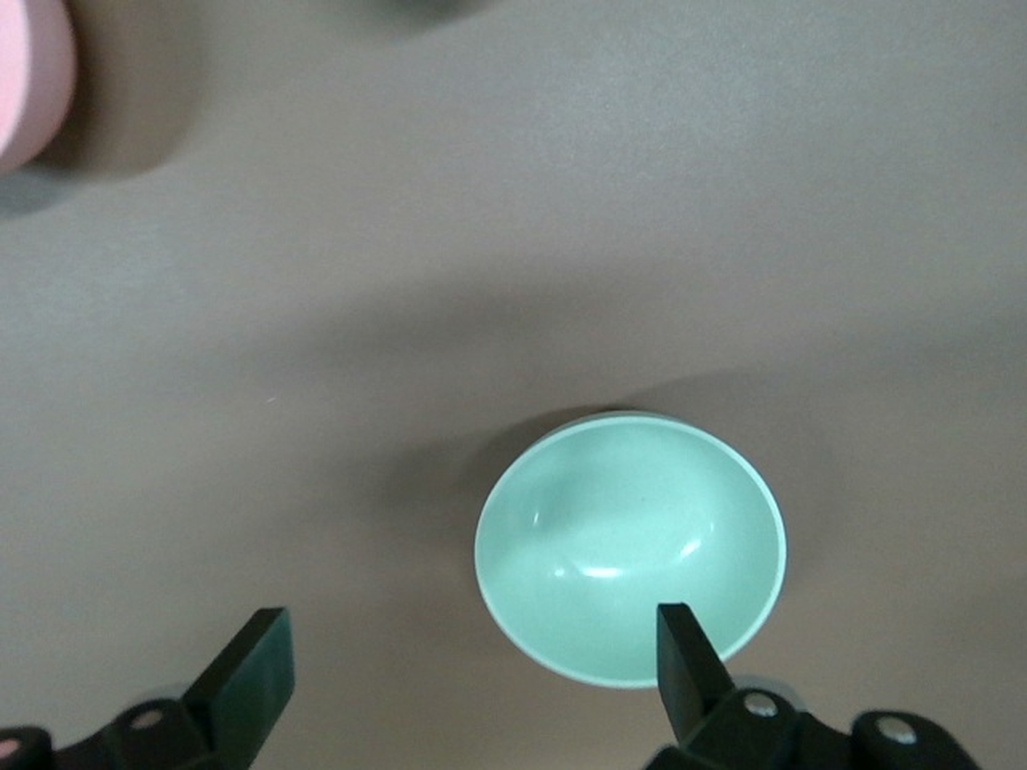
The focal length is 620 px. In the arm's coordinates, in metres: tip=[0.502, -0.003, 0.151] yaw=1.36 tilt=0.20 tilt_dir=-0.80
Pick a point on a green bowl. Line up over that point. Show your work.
Green bowl: at (631, 546)
Going straight down, the gripper lands at: (526, 419)
Gap right in the picture ≈ 0.055 m
Gap up in the picture ≈ -0.068 m
Picture right, in the arm's axes = (cos(yaw), sin(yaw)) = (cos(1.36), sin(1.36)) = (0.209, 0.978)
Picture up, in the arm's axes = (-sin(yaw), cos(yaw)) = (-0.978, 0.209)
Move = gap right × picture right + gap up × picture up = 0.055 × (0.209, 0.978) + (-0.068) × (-0.978, 0.209) = (0.078, 0.040) m
Goal = tip + move = (0.502, -0.003) + (0.078, 0.040) = (0.580, 0.037) m
Length of the move = √(0.078² + 0.040²) = 0.088 m
Already lined up (within 0.02 m)? 0.088 ≥ 0.02, so no
